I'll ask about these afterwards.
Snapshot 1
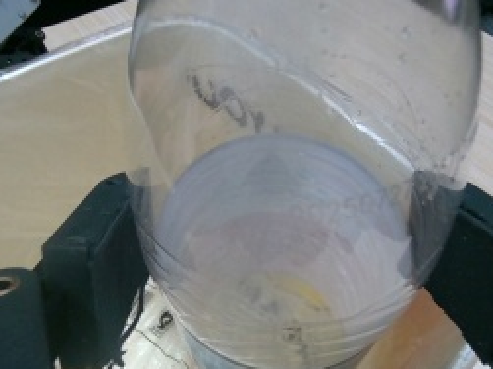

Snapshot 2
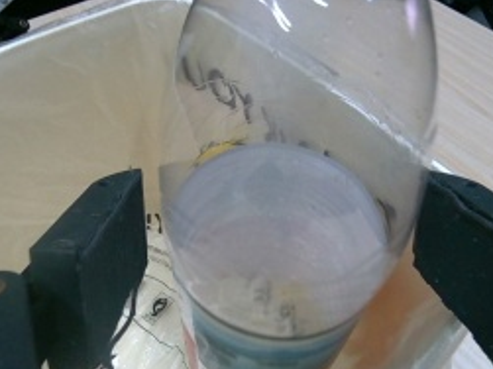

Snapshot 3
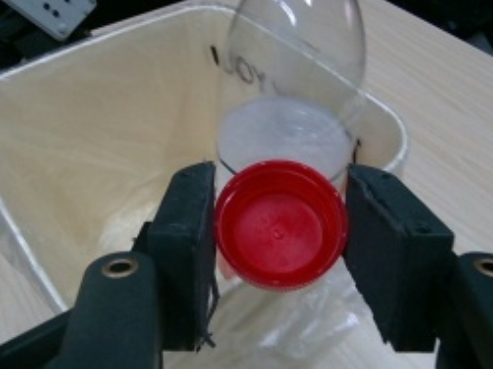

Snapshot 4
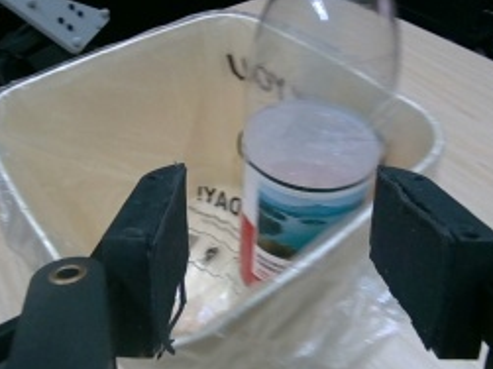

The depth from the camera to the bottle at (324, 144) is 16cm.
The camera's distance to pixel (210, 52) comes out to 26cm.
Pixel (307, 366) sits 17cm from the camera.
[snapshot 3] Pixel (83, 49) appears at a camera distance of 22cm.
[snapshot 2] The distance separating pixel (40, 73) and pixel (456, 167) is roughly 28cm.
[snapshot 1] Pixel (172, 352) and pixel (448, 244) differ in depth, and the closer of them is pixel (448, 244).
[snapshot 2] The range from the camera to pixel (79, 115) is 18cm.
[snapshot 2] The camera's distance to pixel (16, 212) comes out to 19cm.
